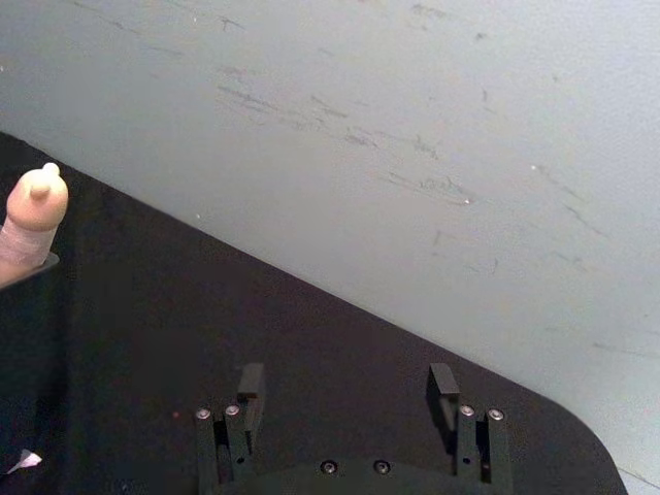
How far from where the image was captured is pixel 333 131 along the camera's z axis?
1.292ft

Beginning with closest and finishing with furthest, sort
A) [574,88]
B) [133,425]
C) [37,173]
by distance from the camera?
[37,173] < [133,425] < [574,88]

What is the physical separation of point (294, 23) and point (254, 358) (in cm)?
30.0

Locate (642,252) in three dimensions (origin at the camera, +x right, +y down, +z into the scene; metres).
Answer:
(0.280, 0.004, 0.357)

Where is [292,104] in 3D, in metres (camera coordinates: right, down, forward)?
(-0.034, -0.140, 0.396)

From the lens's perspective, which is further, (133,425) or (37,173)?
(133,425)

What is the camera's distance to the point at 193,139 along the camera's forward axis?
1.437ft

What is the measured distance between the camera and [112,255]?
377 mm

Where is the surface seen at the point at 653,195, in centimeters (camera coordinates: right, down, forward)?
(27.5, -4.4, 33.9)

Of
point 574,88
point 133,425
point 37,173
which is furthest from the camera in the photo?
point 574,88

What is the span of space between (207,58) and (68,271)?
0.240 m

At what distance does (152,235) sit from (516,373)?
0.413 m

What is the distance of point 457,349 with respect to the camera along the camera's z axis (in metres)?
0.442

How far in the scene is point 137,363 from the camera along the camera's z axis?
0.986 feet

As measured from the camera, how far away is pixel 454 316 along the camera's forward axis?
42.9cm

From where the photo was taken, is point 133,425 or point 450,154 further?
point 450,154

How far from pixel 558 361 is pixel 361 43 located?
0.369 m

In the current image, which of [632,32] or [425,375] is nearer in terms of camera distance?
[632,32]

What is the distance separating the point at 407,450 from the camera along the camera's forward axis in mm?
324

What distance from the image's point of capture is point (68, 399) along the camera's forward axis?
26.4cm

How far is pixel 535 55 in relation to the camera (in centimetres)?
32.6

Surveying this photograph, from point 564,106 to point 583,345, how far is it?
234mm

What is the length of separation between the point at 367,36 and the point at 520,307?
0.298 meters
